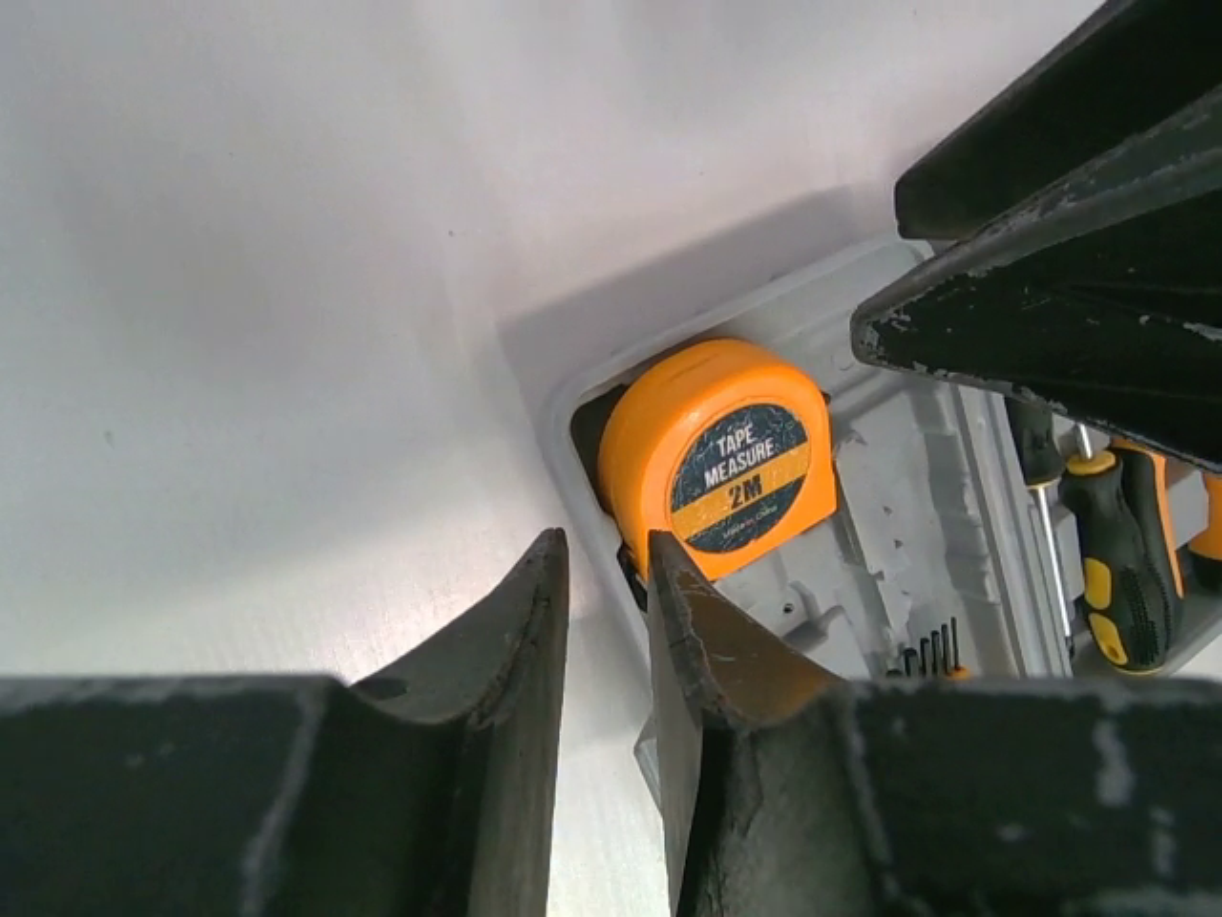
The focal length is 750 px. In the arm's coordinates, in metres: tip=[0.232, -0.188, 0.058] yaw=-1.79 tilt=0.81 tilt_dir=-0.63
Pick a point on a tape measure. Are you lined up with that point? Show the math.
Tape measure: at (715, 449)
Going straight down, the gripper lands at: (534, 505)
Offset right in the picture ≈ 0.032 m
Offset up in the picture ≈ 0.017 m
Picture right, in the arm's axes = (cos(yaw), sin(yaw)) = (cos(-1.79), sin(-1.79)) = (-0.217, -0.976)
Picture up, in the arm's axes = (-sin(yaw), cos(yaw)) = (0.976, -0.217)
Move = offset right × picture right + offset up × picture up = 0.032 × (-0.217, -0.976) + 0.017 × (0.976, -0.217) = (0.010, -0.035) m
New position = tip + move = (0.232, -0.188) + (0.010, -0.035) = (0.242, -0.223) m
Distance to move = √(0.010² + (-0.035)²) = 0.036 m
Lined up (within 0.02 m)? 0.036 ≥ 0.02, so no
